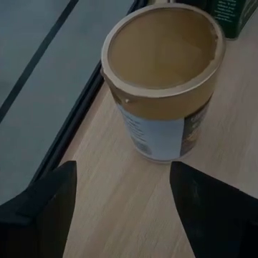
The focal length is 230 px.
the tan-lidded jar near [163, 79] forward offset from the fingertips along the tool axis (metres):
0.03
